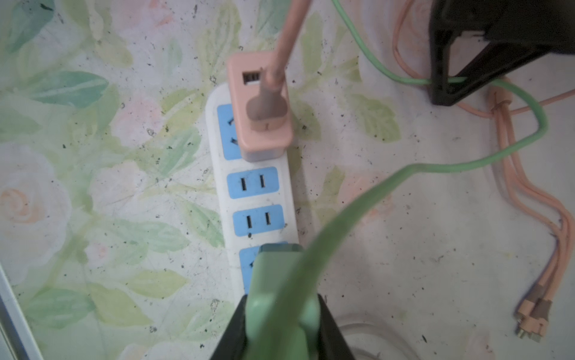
depth check: the surface at (517, 272) vs the strip seen at (255, 200), which is farther
Answer: The more distant is the surface at (517, 272).
Which of these two is further from the camera: the surface at (114, 113), the surface at (398, 243)?
Answer: Looks like the surface at (398, 243).
Looking at this photo, what's the depth of the surface at (145, 150)?
Answer: Close to 155 millimetres.
How far is the strip seen at (255, 200) from the surface at (114, 113)?
Answer: That's roughly 126 millimetres.
